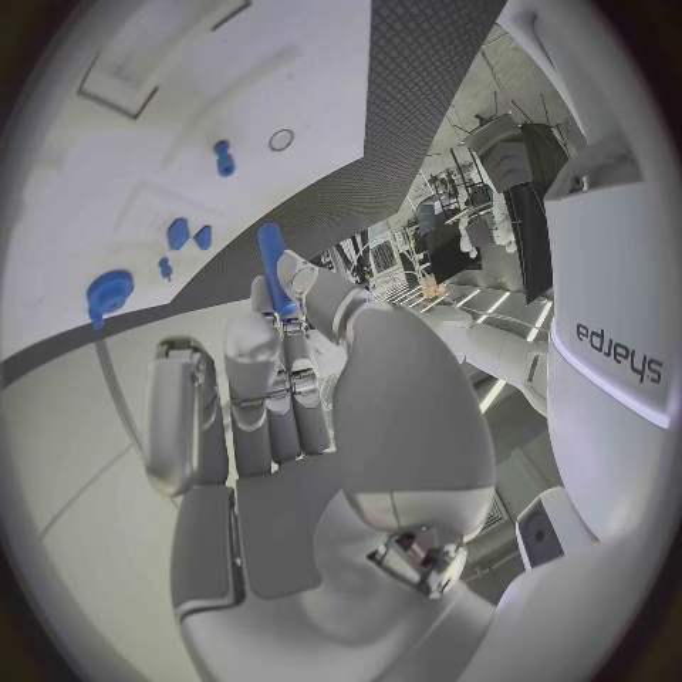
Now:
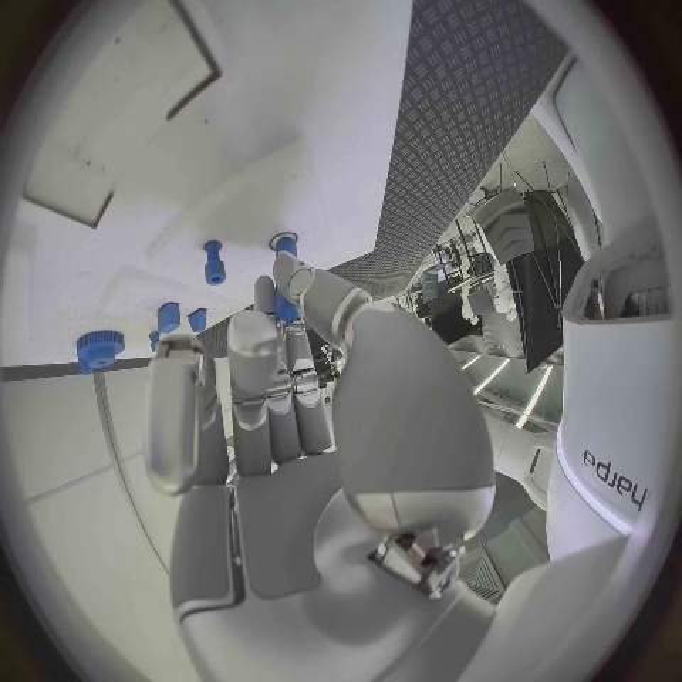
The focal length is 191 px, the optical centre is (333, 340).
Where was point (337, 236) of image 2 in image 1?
[329, 137]
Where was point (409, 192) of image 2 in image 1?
[391, 93]
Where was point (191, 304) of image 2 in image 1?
[198, 220]
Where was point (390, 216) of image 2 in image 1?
[375, 119]
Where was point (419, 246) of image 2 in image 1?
[408, 154]
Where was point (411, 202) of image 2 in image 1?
[393, 104]
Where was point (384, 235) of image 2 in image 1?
[371, 139]
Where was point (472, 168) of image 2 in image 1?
[446, 70]
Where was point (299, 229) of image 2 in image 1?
[294, 126]
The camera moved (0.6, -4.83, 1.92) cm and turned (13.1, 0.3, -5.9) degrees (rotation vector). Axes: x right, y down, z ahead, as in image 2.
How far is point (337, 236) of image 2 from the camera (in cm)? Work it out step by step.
Same point in image 1: (329, 137)
Lens distortion: too large to triangulate
Depth ≈ 16.5 cm
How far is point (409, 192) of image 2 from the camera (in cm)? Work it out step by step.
Same point in image 1: (391, 93)
Lens distortion: too large to triangulate
Depth ≈ 14.3 cm
